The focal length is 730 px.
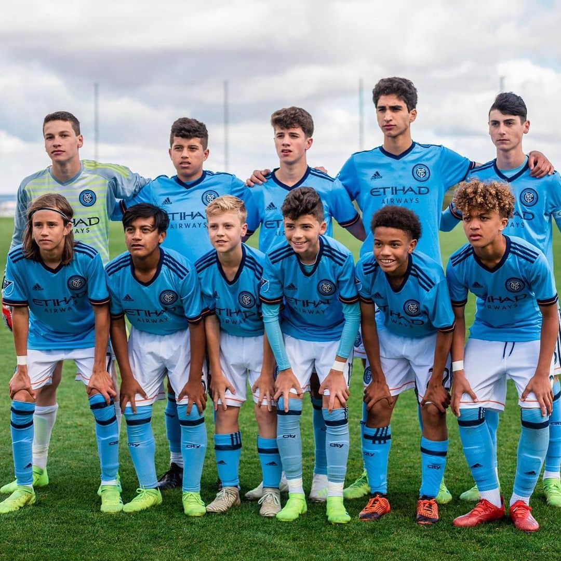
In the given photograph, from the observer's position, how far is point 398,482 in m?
4.73

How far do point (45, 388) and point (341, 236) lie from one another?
23.5 metres

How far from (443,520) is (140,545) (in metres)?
1.64

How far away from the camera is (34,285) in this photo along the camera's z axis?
419 cm

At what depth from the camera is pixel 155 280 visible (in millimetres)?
4121

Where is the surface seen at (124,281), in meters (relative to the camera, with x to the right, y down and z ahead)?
(-0.89, 0.00, 4.17)

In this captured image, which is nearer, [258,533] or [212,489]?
[258,533]

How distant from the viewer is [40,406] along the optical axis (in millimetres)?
4707

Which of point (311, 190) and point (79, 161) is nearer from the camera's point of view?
point (311, 190)

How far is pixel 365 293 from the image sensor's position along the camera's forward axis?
4.01 meters

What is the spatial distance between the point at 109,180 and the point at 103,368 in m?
1.27

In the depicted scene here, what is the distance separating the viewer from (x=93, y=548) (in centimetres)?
366

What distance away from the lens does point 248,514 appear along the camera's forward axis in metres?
4.12

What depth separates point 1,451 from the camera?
5.36 metres

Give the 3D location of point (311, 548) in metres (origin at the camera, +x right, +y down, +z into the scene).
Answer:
(0.15, 1.34, 3.64)

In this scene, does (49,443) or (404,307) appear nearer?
(404,307)

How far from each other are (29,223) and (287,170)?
155cm

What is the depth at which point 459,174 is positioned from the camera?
452 cm

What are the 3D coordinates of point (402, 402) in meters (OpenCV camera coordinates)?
(1.19, 1.19, 7.11)

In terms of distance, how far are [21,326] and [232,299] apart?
48.8 inches

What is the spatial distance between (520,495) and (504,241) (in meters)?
1.40
